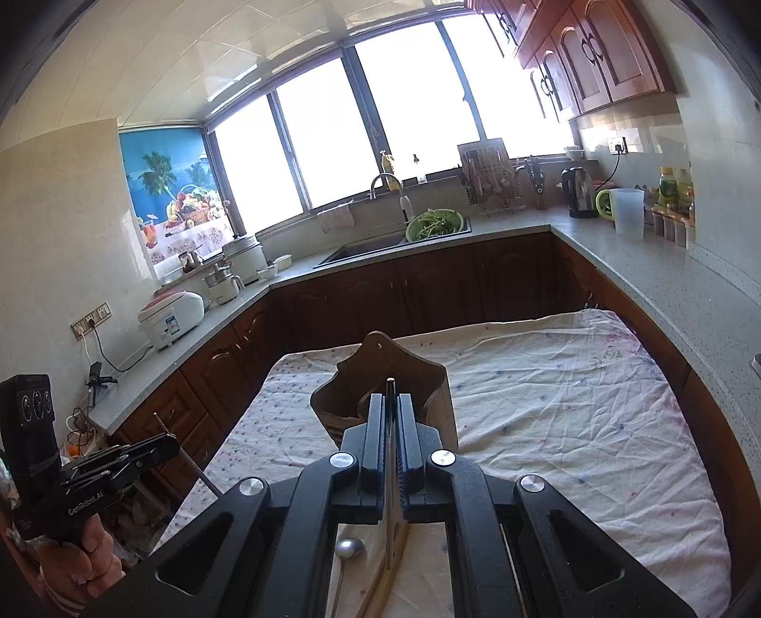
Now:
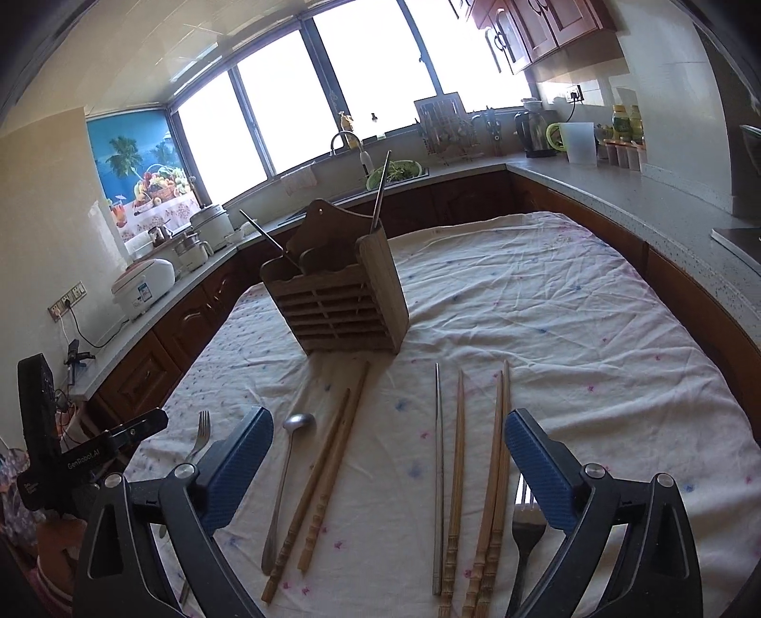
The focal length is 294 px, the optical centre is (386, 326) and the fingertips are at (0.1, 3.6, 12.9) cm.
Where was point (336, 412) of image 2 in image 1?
[386, 545]
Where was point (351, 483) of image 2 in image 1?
[399, 611]
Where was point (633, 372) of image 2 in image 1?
[649, 529]
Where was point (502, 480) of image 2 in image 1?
out of view
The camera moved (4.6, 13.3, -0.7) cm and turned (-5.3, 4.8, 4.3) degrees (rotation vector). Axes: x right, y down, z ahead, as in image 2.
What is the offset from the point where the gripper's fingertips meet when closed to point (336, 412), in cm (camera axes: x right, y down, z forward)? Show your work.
Same point in image 1: (386, 545)
Lens distortion: too large to triangulate
Estimated depth ≈ 28.8 cm
Right of the camera ≈ -5.1 cm
Down from the camera ≈ 8.9 cm
Offset = (right, down, depth) - fingertips = (-5.1, 8.9, 28.8) - (0.1, 3.6, 12.9) = (-5.2, 5.3, 15.9) cm
Between the fingers? no
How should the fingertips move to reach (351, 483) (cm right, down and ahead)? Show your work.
Same point in image 1: (399, 611)
Lens distortion: too large to triangulate
Estimated depth ≈ 21.9 cm
Right of the camera ≈ -2.9 cm
Down from the camera ≈ 13.2 cm
Offset = (right, down, depth) - fingertips = (-2.9, 13.2, 21.9) - (0.1, 3.6, 12.9) = (-3.0, 9.6, 9.0) cm
Between the fingers? no
